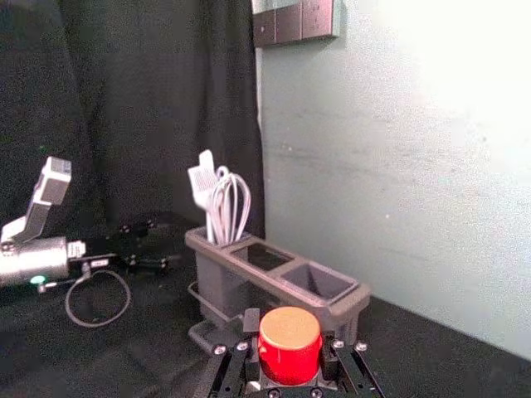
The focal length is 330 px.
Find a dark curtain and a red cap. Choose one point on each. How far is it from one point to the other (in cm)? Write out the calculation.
Dark curtain: pixel (158, 108), depth ≈ 88.7 cm
Red cap: pixel (289, 347), depth ≈ 12.3 cm
Gap across the image ≈ 42.9 cm
Depth gap = 88.7 - 12.3 = 76.4 cm
Straight-line distance = sqrt(gap across the image^2 + depth gap^2) = sqrt(42.9^2 + 76.4^2) = 87.6 cm
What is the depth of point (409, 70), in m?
0.71
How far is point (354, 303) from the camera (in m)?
0.28
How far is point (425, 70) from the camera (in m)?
0.69
